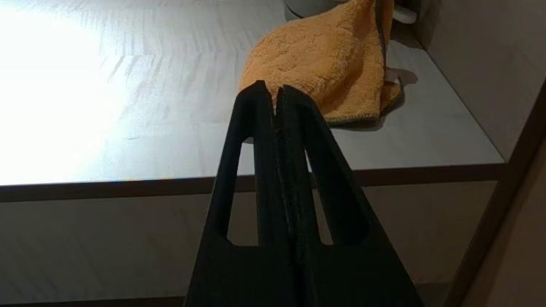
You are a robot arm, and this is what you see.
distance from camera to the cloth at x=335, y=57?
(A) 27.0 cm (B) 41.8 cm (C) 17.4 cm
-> (B)
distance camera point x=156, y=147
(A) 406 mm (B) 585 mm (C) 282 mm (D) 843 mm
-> (A)
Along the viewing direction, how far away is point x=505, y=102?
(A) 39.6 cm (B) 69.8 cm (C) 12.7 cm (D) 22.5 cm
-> (A)
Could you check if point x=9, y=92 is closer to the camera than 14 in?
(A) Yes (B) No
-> (B)
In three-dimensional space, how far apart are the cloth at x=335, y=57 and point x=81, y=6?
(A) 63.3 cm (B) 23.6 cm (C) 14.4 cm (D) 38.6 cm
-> (D)
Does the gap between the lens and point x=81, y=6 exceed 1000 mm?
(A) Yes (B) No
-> (B)
